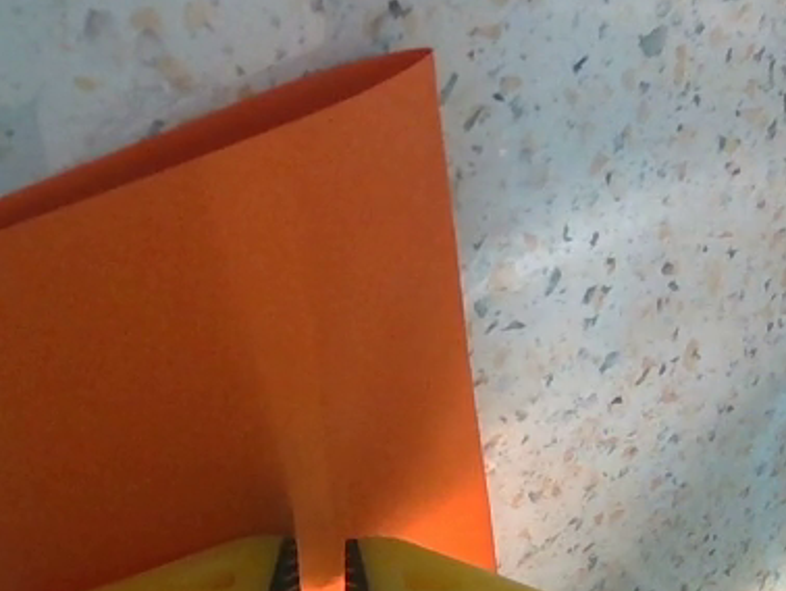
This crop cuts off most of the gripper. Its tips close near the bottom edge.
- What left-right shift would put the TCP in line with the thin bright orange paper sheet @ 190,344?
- Left 0.5 inches
